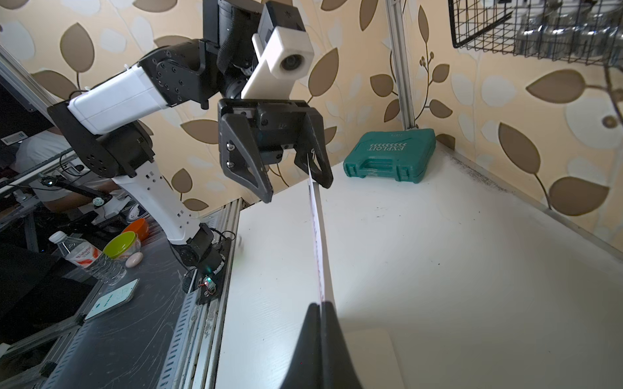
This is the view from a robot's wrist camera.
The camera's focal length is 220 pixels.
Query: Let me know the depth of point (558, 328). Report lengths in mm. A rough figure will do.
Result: roughly 295mm
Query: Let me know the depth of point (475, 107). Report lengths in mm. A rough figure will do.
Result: roughly 490mm
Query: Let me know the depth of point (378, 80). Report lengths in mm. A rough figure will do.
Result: roughly 790mm
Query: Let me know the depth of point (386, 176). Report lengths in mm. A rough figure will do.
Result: roughly 646mm
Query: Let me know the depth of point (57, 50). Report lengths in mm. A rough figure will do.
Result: roughly 630mm
